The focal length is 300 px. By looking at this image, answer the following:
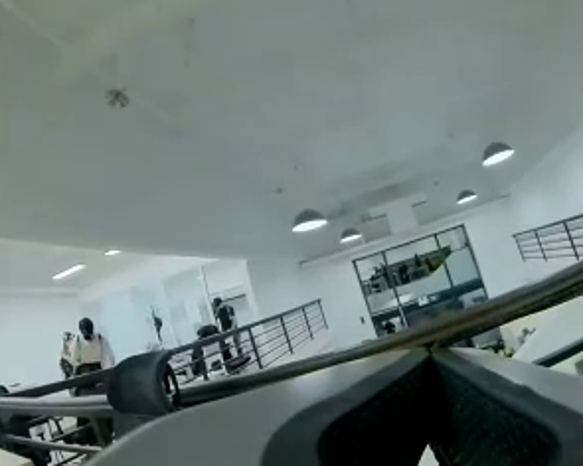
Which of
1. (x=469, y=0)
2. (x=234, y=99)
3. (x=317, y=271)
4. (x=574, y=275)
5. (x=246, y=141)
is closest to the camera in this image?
(x=574, y=275)

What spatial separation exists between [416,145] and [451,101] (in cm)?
112.7

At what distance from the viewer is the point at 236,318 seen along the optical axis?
18.588 feet

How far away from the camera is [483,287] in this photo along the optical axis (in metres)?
6.11

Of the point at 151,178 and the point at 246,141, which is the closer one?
the point at 151,178

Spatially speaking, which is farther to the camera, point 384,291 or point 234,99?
point 384,291

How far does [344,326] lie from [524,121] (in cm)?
601.4

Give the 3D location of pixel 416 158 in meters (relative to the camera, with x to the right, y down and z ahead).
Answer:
(2.168, -1.353, 4.959)

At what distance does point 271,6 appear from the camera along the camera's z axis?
223.7 cm

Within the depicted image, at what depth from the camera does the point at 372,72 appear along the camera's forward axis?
3.00 meters

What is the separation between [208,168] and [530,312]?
13.454 feet

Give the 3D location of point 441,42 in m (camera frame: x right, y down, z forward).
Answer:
(1.439, -2.076, 2.533)

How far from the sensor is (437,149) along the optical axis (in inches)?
183.92

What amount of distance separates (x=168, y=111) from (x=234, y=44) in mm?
1076

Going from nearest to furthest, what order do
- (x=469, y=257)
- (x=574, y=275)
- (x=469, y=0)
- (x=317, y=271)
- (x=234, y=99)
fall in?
(x=574, y=275), (x=469, y=0), (x=234, y=99), (x=469, y=257), (x=317, y=271)

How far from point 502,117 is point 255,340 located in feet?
18.83

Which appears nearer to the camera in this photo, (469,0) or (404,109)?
(469,0)

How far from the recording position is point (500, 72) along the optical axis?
2842 millimetres

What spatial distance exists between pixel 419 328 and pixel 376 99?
339.2 cm

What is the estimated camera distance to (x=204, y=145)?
3.92m

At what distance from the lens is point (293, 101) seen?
11.078ft

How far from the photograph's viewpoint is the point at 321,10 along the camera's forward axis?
2288 mm

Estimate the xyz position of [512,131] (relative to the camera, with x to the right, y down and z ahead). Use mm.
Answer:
(3823, -1863, 4116)
